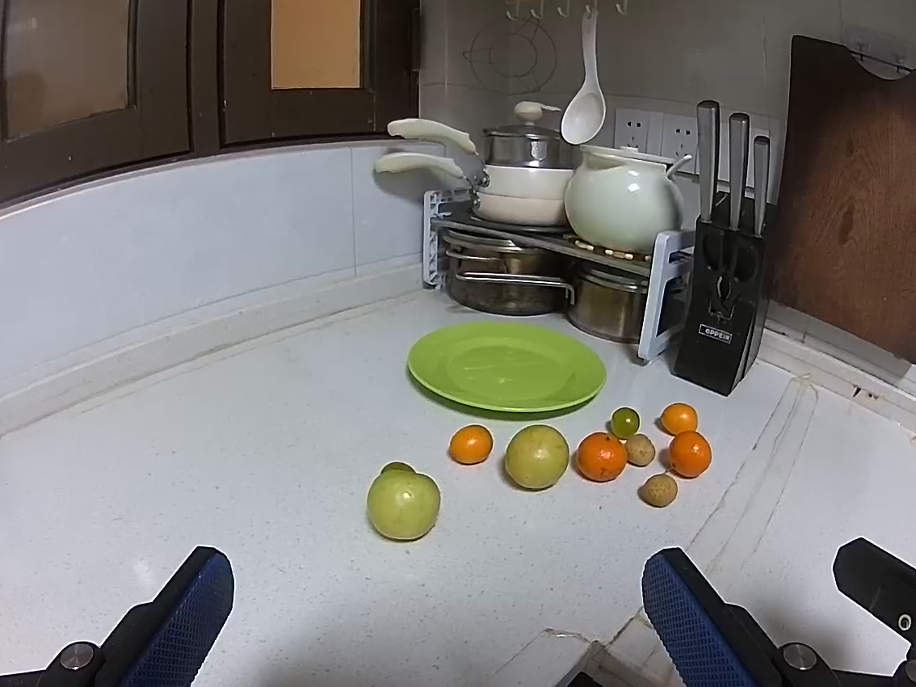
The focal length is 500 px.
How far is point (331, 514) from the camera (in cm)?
36.6
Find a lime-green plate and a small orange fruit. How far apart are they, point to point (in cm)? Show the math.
Lime-green plate: pixel (494, 366), depth: about 57.3 cm
Small orange fruit: pixel (602, 457), depth: about 38.7 cm
Offset in the image plane: about 11.2 cm
Depth offset = 57.3 - 38.7 = 18.6 cm
Total distance = sqrt(offset in the image plane^2 + depth offset^2) = sqrt(11.2^2 + 18.6^2) = 21.7 cm
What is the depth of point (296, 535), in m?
0.345
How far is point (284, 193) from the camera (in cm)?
60.7
